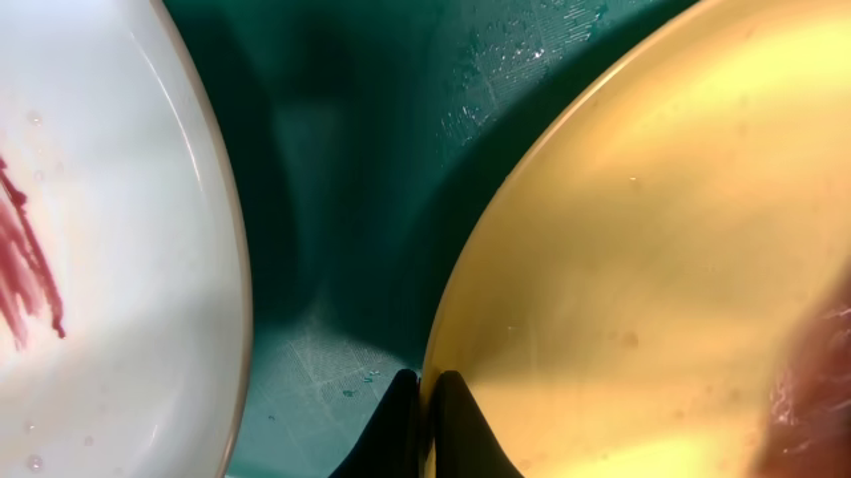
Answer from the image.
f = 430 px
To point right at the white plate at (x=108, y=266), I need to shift 62 millimeters left and 30 millimeters up.
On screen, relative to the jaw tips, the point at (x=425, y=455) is lower.
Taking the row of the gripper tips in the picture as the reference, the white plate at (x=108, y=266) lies above it.
